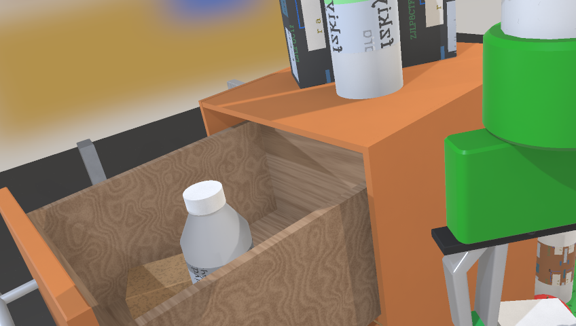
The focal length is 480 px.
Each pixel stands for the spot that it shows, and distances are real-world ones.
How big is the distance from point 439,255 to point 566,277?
47.1cm

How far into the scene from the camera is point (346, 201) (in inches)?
13.05

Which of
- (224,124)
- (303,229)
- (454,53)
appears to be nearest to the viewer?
(303,229)

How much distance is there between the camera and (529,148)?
24.4 centimetres

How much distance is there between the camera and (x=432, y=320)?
1.405ft

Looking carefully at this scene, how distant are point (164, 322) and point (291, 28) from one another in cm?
28.8

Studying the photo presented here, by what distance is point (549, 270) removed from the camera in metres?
0.75

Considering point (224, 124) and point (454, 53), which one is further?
point (224, 124)

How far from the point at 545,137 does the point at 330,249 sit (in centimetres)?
15.9

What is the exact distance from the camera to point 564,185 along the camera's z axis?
25.6 cm

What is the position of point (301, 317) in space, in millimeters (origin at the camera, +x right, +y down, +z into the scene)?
(9, 107, 330)

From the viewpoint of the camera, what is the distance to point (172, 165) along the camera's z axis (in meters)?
0.47

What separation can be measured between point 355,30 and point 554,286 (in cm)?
60.8

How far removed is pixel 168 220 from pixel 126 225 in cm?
4.3

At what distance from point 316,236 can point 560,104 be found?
166 millimetres

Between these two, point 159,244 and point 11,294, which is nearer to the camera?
point 11,294

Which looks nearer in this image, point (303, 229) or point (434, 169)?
point (303, 229)

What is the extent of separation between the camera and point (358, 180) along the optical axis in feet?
1.40

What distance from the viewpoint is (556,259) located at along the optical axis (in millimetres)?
737

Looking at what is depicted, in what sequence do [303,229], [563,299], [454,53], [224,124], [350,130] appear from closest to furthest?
[303,229]
[350,130]
[454,53]
[224,124]
[563,299]

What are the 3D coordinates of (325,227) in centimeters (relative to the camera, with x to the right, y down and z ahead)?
(2.5, 4.4, 32.4)

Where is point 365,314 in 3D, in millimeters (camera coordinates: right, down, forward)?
(61, 120, 378)

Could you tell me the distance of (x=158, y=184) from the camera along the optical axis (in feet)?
1.52
